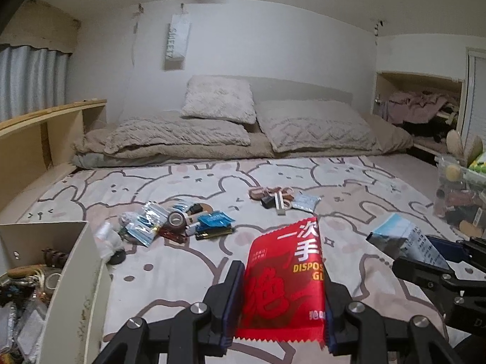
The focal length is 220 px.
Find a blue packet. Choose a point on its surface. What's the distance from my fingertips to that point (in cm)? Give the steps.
Where the fingertips would meet: pixel (275, 268), depth ≈ 13.1 cm
Blue packet: pixel (217, 218), depth ≈ 45.6 cm
Forward = object depth - fingertip depth = 45.6 - 13.1 = 32.5 cm
Right of the fingertips ≈ -12.4 cm
Down from the fingertips ≈ -2.0 cm
Total distance = √(forward² + right² + down²) = √(32.5² + (-12.4)² + (-2.0)²) = 34.8 cm
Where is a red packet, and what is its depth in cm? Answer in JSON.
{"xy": [284, 290], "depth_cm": 9.2}
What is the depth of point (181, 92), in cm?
106.9
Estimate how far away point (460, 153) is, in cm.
50.3
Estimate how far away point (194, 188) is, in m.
0.637
